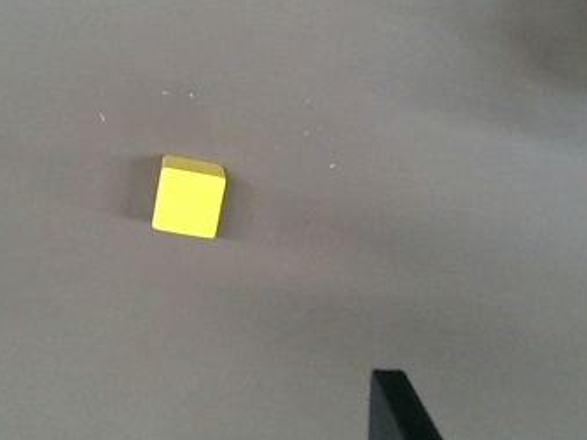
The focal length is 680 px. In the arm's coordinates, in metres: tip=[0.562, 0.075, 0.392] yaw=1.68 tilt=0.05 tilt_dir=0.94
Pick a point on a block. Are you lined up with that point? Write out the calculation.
Block: pixel (193, 185)
Going straight down, the gripper lands at: (185, 140)
Offset right in the image: about 0.005 m
Offset up in the image: about -0.028 m
Image right, in the arm's axes = (cos(yaw), sin(yaw)) = (cos(1.68), sin(1.68)) = (-0.109, 0.994)
Image up, in the arm's axes = (-sin(yaw), cos(yaw)) = (-0.994, -0.109)
Move = offset right * image right + offset up * image up = 0.005 * (-0.109, 0.994) + (-0.028) * (-0.994, -0.109) = (0.027, 0.008) m
New position = tip + move = (0.562, 0.075) + (0.027, 0.008) = (0.589, 0.083) m
Distance to move = sqrt(0.027^2 + 0.008^2) = 0.028 m
Lined up (within 0.02 m)? 0.028 >= 0.02, so no
